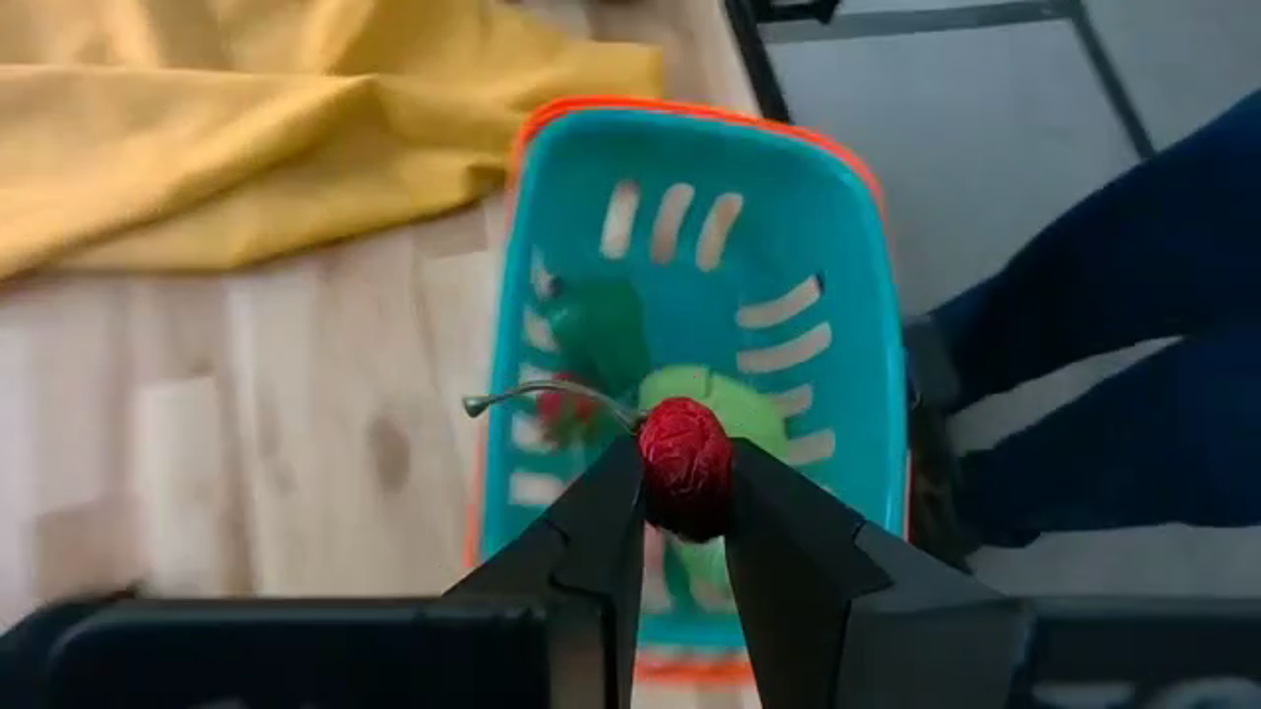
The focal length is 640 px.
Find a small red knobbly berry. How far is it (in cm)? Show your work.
Location: (684, 444)
Edges: (685, 398), (685, 538)
Apparent span = 538 - 398 = 140 px
Real span ≈ 2.2 cm
Distance = focal length × real span / apparent span = 640 × 2.2 / 140 = 10.1 cm
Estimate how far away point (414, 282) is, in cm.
34.0
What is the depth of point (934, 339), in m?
0.323
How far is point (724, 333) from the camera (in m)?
0.363
